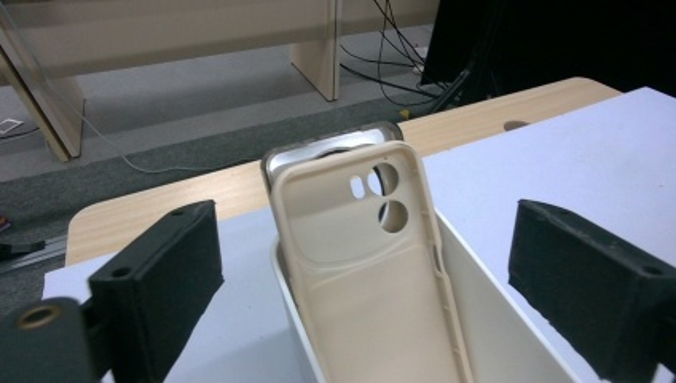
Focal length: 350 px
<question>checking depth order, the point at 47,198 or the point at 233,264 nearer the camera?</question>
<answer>The point at 233,264 is closer to the camera.</answer>
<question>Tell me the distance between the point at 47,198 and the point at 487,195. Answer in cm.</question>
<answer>That's roughly 153.1 cm.</answer>
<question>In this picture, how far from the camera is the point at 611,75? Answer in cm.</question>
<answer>104.6 cm, roughly.</answer>
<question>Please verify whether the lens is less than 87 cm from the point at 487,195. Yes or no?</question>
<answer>yes</answer>
